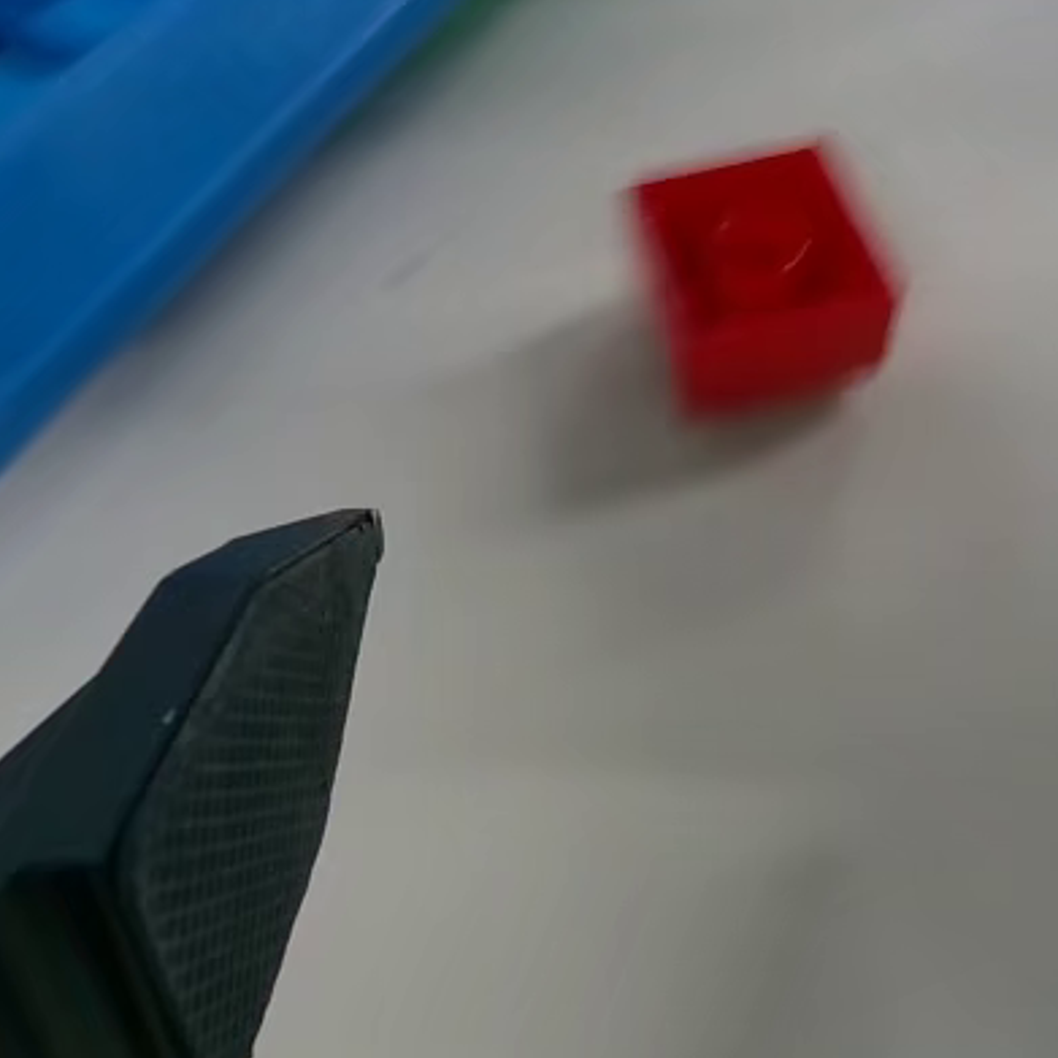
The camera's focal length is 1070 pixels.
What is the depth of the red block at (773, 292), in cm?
16.7
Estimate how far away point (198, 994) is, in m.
0.06
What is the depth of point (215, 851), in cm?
6.5
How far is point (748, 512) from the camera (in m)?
0.16
